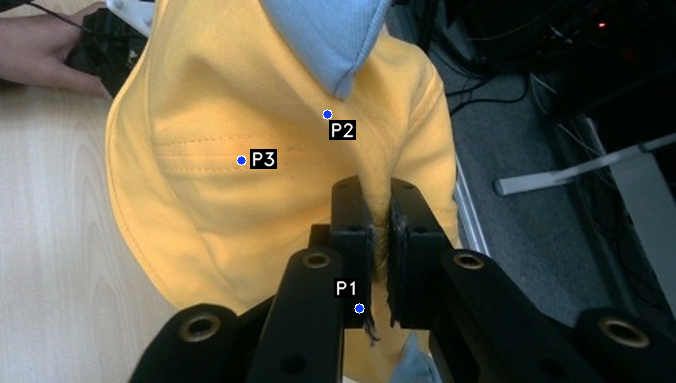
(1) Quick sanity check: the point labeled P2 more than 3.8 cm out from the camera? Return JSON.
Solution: {"estimate": true}
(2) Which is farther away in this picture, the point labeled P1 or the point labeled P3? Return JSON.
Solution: {"estimate": "point labeled P3"}
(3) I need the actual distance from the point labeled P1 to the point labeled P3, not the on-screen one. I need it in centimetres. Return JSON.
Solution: {"estimate_cm": 7.2}
